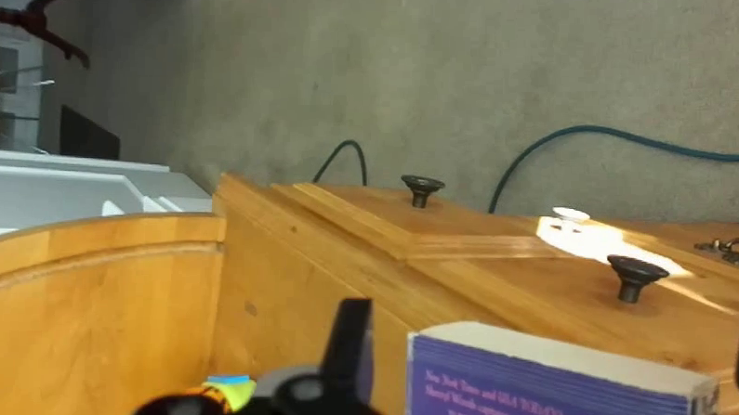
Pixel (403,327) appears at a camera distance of 30 centimeters.
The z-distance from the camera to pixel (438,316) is 29 centimeters.
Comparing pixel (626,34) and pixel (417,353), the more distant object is pixel (626,34).
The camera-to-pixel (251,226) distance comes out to 45 centimeters.
